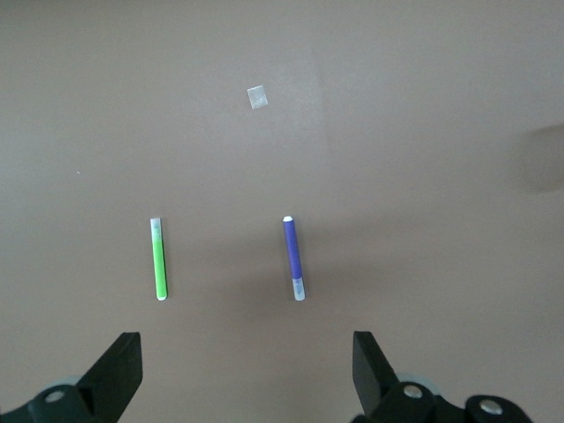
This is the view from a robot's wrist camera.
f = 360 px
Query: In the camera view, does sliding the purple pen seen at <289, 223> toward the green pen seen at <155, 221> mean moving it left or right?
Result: Left.
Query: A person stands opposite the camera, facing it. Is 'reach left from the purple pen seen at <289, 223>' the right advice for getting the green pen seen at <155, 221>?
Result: No.
